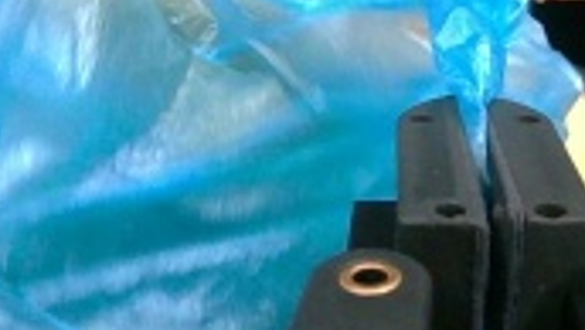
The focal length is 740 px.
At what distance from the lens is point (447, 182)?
8.6 cm

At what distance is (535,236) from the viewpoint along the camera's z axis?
0.074m

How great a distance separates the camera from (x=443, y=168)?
0.089 metres

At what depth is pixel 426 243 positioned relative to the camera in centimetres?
7.8

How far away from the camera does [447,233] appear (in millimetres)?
77

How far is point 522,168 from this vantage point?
8.7 centimetres
